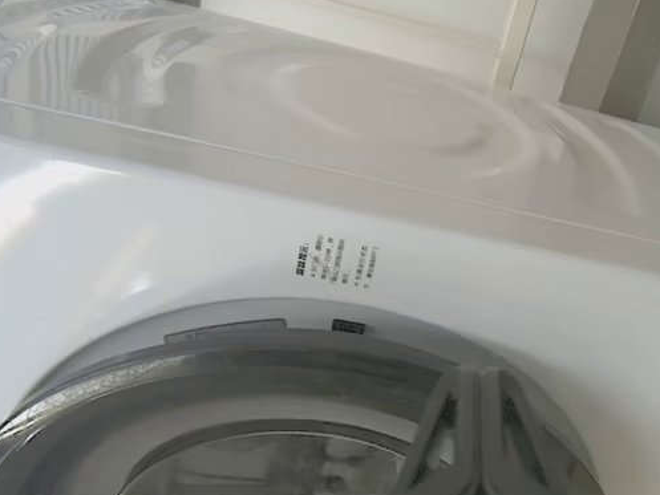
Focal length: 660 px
The spot at (344, 159) has a depth from the camera of 42.0 centimetres.
The spot at (51, 63) has a depth from the camera of 45.6 centimetres.
The spot at (279, 422) has a depth from the camera of 40.0 centimetres.
The spot at (639, 400) has a depth from the camera of 41.6 centimetres.
The spot at (9, 32) has a depth from the camera of 49.1 centimetres.
The spot at (638, 70) has a depth from the camera of 93.3 centimetres.
